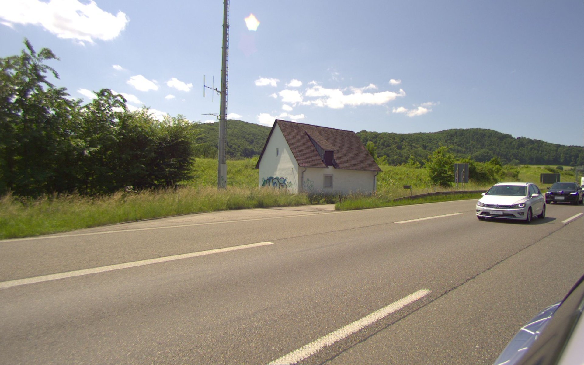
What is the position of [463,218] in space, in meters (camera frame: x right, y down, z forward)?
(7.23, 1.57, 12.48)

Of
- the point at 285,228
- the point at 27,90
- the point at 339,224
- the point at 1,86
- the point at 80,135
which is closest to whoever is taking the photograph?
the point at 285,228

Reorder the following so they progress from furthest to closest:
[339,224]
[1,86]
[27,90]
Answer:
[27,90], [1,86], [339,224]

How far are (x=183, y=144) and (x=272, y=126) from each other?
8633 millimetres

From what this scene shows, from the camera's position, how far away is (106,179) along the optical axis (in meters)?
17.7

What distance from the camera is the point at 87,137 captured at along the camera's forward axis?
16.7m

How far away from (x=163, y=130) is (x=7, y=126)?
8.05 metres

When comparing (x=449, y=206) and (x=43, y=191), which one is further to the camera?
(x=449, y=206)

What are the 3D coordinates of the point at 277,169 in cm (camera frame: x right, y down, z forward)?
(-98, -80, 2777)

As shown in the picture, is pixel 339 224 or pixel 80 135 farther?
pixel 80 135

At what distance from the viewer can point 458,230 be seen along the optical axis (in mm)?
9274

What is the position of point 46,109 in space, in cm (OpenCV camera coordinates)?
(-1330, -366, 1659)

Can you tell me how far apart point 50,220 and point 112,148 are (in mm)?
8181

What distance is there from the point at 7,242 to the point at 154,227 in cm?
362

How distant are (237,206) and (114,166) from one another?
302 inches

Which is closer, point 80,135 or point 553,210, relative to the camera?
point 553,210

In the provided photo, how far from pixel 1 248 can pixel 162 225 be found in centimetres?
434

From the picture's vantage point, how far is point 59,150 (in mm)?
15496

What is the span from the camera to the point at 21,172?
1500 cm

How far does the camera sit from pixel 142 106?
19.3 m

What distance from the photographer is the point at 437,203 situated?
69.3 feet

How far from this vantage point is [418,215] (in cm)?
1362

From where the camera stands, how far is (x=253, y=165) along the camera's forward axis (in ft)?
123
